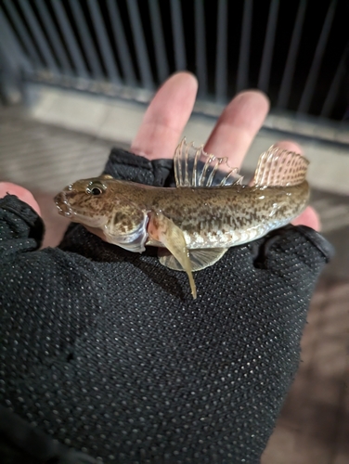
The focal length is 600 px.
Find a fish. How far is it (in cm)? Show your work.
Location: (192, 207)
Opposite edges: (58, 212), (309, 192)
Size in pixels = √((309 − 58)² + (212 − 192)²) = 252 px
Actual size ≈ 8.8 cm
Distance from the camera = focal length × actual size / size in pixels = 600 × 8.8 / 252 = 21.0 cm
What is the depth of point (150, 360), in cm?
18.2
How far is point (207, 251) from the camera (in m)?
0.211
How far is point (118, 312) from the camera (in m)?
0.190
